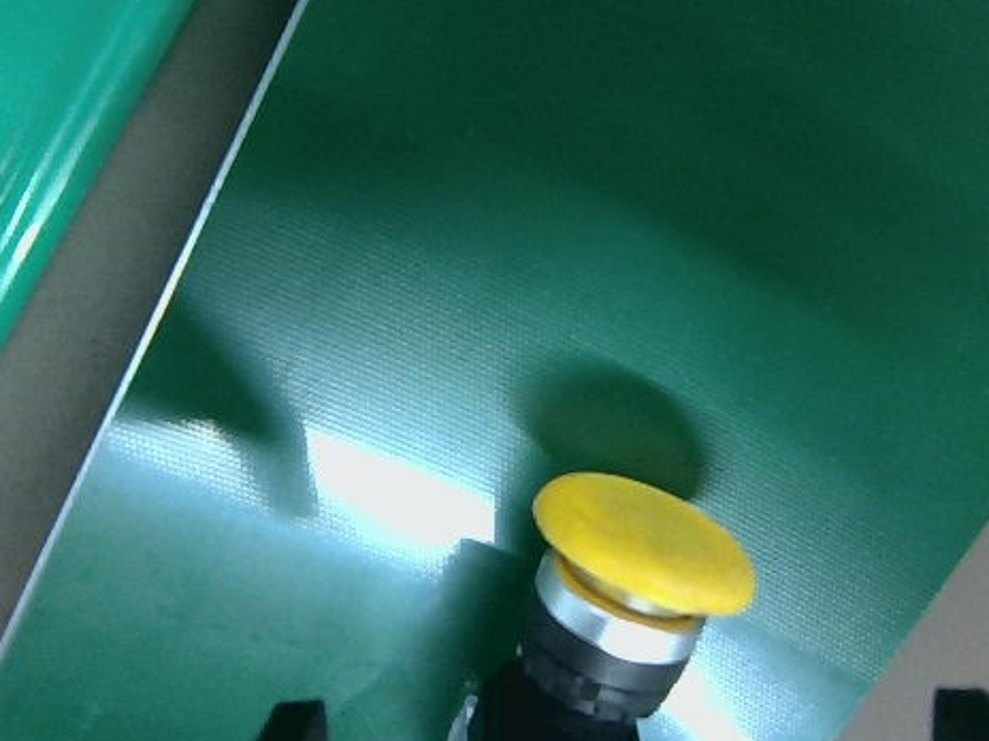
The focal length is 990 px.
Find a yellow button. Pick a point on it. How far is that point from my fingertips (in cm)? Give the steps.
Where the fingertips would meet: pixel (622, 716), depth ≈ 16.0 cm
Yellow button: pixel (638, 539), depth ≈ 15.6 cm
Forward = object depth - fingertip depth = 15.6 - 16.0 = -0.4 cm
Right of the fingertips ≈ 0.2 cm
Down from the fingertips ≈ -2.9 cm
Distance = √(forward² + right² + down²) = √((-0.4)² + 0.2² + (-2.9)²) = 2.9 cm
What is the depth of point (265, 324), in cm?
16.0
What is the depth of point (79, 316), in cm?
22.2
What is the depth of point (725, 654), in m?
0.189
